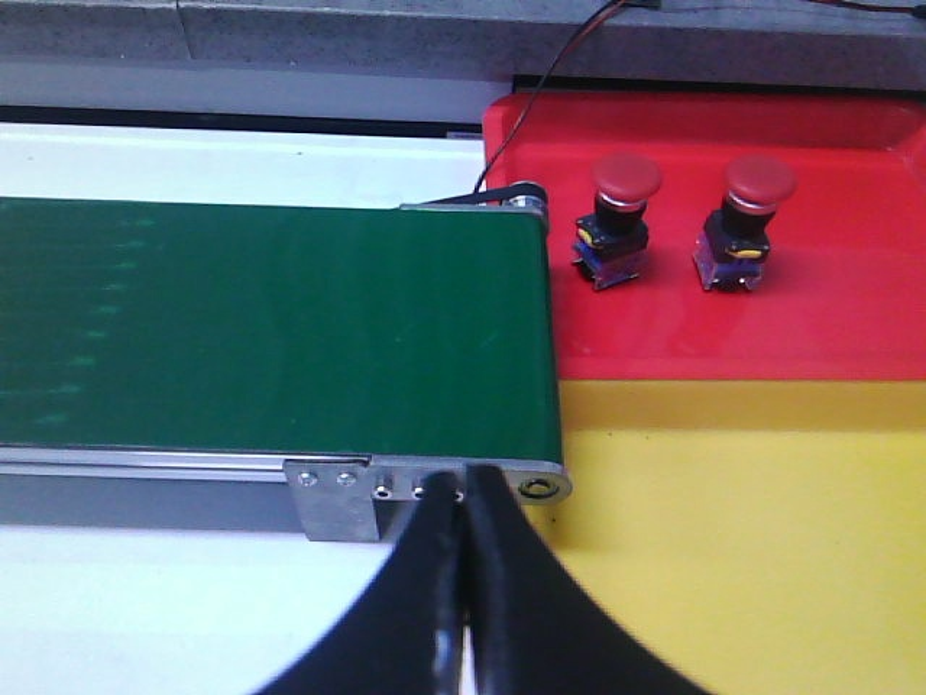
If the hand sits mid-frame, which side of it, right or left, has more room to spare because of the red button near <628, 177>?
left
Someone sees this photo reflected in a mirror. Which half, left or right, should they look at to find the red button near <628, 177>?
left
